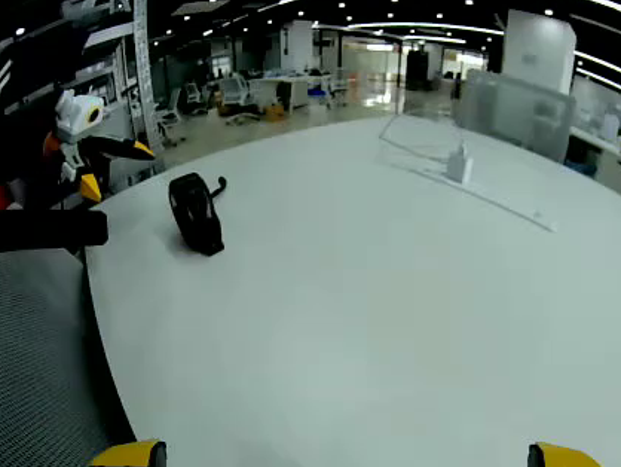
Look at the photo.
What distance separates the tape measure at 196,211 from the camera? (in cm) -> about 37 cm
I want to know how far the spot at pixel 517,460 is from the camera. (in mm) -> about 137 mm
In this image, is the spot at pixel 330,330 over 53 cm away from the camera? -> no
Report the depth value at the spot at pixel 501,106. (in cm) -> about 100 cm
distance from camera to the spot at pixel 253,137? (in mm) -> about 3339 mm
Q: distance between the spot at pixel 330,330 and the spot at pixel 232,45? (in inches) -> about 250 in
